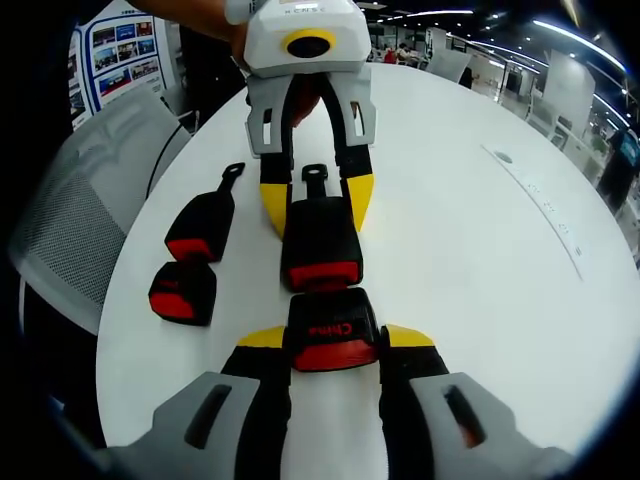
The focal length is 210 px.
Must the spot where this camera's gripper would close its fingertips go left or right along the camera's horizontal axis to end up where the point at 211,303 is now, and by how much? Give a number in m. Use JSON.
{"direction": "left", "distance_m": 0.088}

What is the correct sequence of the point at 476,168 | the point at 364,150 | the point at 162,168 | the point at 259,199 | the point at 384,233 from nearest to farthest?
the point at 364,150, the point at 384,233, the point at 259,199, the point at 476,168, the point at 162,168

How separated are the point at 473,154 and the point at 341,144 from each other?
27.2cm

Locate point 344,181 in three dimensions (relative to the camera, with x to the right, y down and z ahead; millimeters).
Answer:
(13, -41, 157)

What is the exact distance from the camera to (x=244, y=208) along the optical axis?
0.20 metres

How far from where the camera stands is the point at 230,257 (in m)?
0.17

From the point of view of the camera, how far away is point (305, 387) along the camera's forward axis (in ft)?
0.34

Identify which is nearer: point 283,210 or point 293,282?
point 293,282

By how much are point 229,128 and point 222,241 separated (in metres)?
0.34

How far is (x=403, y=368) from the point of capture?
66 mm

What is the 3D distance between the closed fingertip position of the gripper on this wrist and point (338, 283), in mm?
32

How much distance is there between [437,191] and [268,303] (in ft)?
0.66

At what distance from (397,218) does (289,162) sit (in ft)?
0.35

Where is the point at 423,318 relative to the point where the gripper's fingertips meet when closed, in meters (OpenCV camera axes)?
(0.062, -0.005, 0.000)

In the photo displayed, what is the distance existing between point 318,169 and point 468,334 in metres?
0.21

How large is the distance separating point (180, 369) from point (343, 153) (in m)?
0.20

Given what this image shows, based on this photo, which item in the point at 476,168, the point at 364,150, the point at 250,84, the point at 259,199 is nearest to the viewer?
the point at 250,84

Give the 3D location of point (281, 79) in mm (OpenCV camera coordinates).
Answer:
(-31, -107, 113)

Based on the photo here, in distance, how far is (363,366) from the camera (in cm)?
11.0

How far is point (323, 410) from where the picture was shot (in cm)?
9.2

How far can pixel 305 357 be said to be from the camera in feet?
0.32

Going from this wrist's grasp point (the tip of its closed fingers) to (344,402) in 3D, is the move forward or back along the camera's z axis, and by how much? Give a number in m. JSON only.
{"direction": "back", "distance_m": 0.030}

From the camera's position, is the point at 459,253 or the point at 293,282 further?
the point at 459,253

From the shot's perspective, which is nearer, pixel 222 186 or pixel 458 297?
pixel 458 297

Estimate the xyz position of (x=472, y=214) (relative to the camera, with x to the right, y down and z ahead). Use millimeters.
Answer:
(154, -22, 185)

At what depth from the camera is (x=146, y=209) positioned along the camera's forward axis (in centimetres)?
22.5

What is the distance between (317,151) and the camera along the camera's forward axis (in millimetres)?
269
